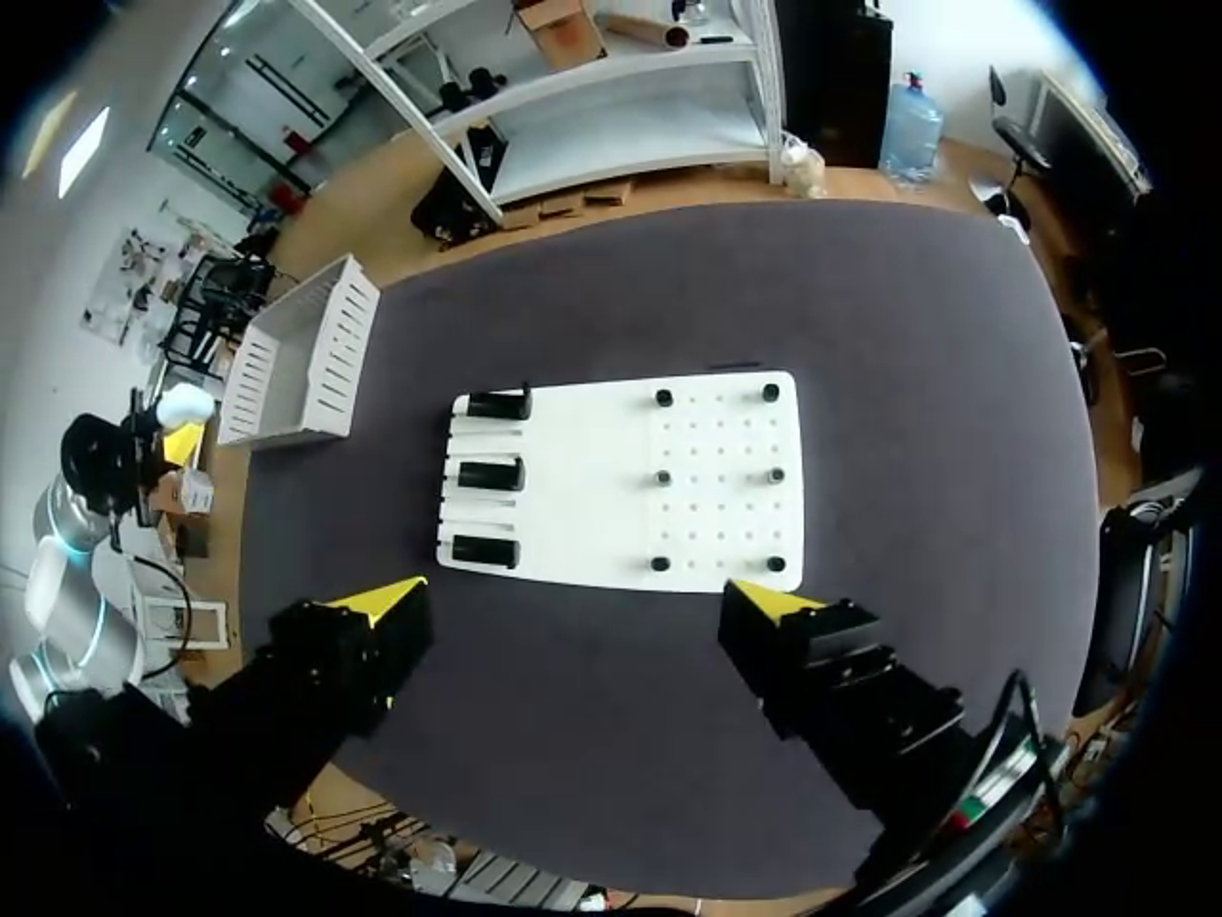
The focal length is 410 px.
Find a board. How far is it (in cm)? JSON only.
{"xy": [716, 480], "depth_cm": 27.5}
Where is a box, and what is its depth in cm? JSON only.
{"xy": [316, 356], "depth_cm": 37.6}
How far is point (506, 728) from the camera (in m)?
0.28
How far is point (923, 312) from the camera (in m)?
0.24
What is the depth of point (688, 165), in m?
1.15
